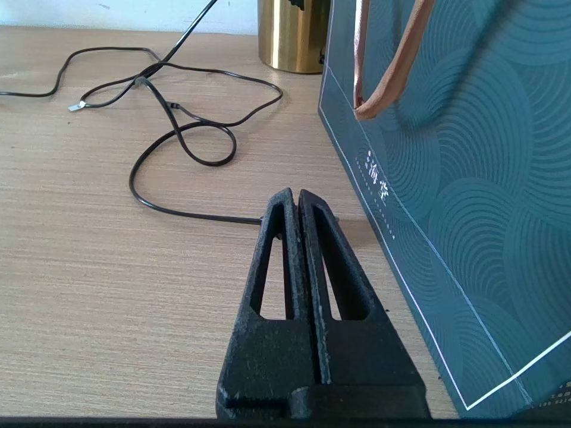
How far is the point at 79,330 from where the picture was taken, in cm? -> Looks like 22.0 cm.
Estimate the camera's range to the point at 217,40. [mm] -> I'd say 516 mm.
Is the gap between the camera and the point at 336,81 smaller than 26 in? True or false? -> True.
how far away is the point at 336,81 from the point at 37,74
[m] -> Straight line: 0.372 m.
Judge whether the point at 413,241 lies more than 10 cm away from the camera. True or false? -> True.
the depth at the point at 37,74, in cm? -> That's 44.6 cm.
